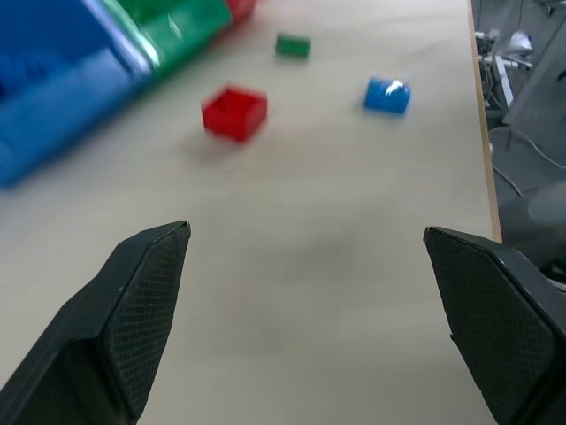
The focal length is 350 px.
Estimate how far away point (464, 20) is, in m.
0.39
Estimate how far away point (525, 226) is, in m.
0.40
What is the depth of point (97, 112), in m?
0.20
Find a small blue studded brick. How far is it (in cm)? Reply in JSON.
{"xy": [386, 96], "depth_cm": 24.7}
